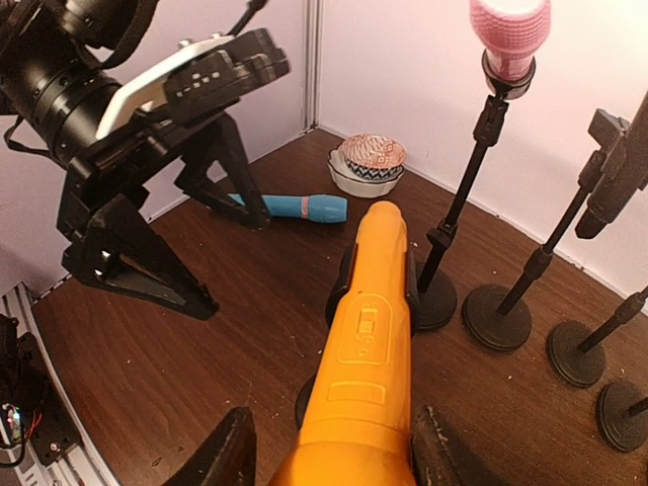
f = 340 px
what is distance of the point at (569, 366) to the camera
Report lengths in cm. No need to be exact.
37 cm.
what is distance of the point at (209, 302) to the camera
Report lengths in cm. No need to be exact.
17 cm.
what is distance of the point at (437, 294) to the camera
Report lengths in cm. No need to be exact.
45 cm.
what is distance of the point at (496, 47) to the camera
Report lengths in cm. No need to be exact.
15 cm.
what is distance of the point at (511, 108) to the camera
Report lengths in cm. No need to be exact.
50 cm.
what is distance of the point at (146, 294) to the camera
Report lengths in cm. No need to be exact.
16 cm.
